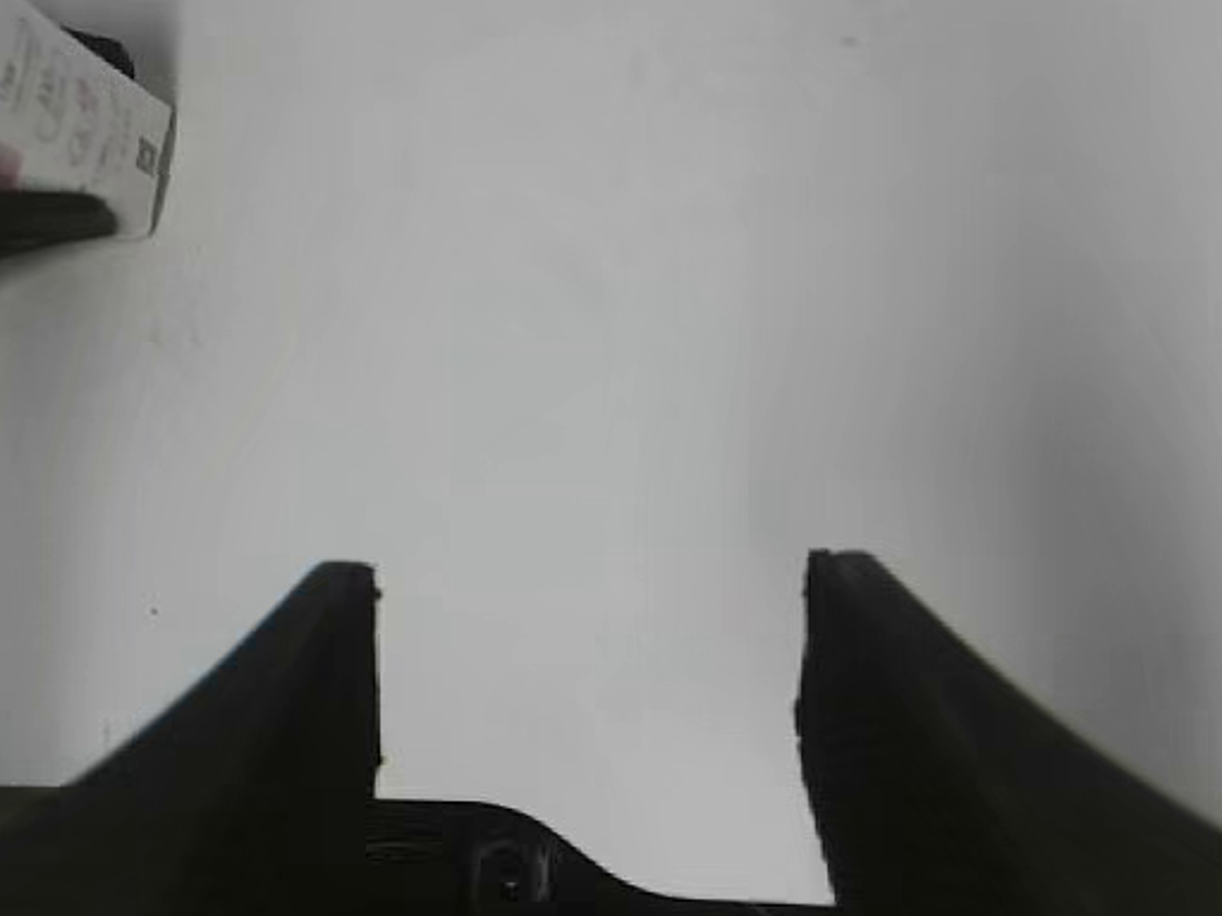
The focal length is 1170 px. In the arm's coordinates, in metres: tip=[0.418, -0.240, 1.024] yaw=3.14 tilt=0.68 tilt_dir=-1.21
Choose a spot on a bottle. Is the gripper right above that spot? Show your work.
Bottle: pixel (10, 89)
Going straight down, the gripper lands at: (793, 639)
Error right in the image ≈ -0.217 m
Error up in the image ≈ 0.164 m
Image right, in the arm's axes = (cos(yaw), sin(yaw)) = (cos(3.14), sin(3.14)) = (-1.000, 0.002)
Image up, in the arm's axes = (-sin(yaw), cos(yaw)) = (-0.002, -1.000)
Move = error right × image right + error up × image up = -0.217 × (-1.000, 0.002) + 0.164 × (-0.002, -1.000) = (0.217, -0.164) m
New position = tip + move = (0.418, -0.240) + (0.217, -0.164) = (0.635, -0.404) m
Length of the move = √(0.217² + (-0.164)²) = 0.272 m
Lined up (within 0.02 m)? 0.272 ≥ 0.02, so no
